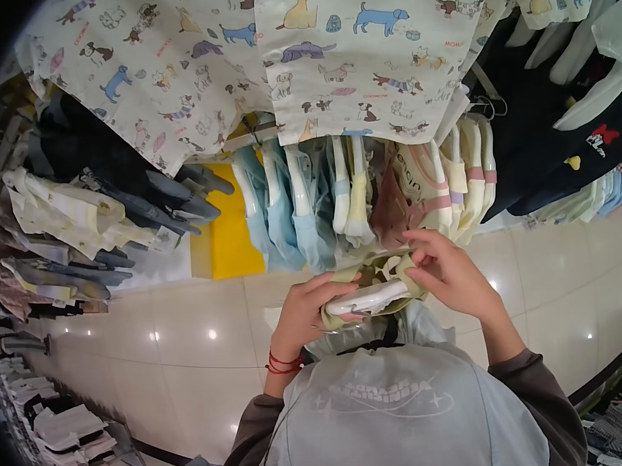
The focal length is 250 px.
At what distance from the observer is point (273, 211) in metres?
0.517

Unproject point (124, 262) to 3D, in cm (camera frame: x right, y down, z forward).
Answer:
(-83.1, 11.5, 89.5)

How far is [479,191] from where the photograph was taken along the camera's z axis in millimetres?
447

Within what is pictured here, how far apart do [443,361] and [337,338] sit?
0.224 metres

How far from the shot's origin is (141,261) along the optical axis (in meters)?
1.161

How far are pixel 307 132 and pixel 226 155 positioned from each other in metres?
0.265

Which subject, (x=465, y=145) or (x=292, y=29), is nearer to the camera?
(x=292, y=29)

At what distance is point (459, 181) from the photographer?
1.477 feet

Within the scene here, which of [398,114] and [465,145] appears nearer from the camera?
[398,114]

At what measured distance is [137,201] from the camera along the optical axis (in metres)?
0.450

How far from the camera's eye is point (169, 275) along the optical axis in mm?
1199

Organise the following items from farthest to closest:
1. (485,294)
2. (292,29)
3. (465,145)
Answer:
(465,145)
(485,294)
(292,29)

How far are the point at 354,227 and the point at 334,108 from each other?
0.288 metres

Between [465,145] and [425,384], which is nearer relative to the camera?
[425,384]

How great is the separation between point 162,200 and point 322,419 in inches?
23.10

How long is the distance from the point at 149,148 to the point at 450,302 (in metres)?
0.351

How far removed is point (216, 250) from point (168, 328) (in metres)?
0.671

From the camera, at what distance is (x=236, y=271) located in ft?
4.552

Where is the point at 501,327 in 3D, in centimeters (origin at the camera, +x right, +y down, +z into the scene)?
(22.5, 11.2, 22.5)

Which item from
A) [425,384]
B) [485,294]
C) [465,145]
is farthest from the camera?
[465,145]

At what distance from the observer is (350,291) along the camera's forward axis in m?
0.301

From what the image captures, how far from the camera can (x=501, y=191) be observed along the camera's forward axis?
0.461 m

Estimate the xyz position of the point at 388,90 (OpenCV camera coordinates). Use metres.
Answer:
(0.061, -0.122, 0.185)
